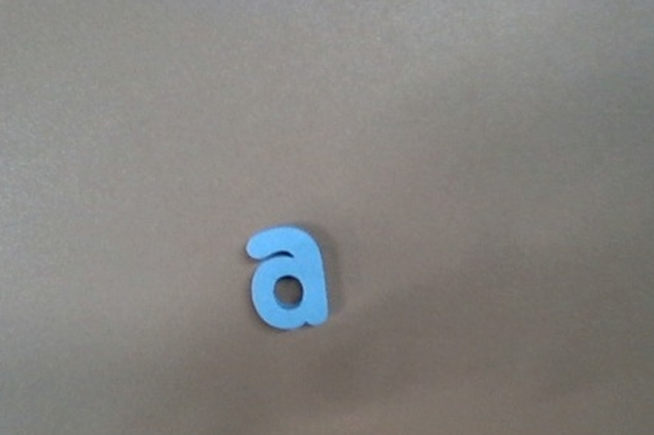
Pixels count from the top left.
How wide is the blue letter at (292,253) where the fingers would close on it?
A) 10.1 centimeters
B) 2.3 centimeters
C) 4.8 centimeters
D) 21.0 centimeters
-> B
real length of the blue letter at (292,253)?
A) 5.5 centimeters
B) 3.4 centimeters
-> B
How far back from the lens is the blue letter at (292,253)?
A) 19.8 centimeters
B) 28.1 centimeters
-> A
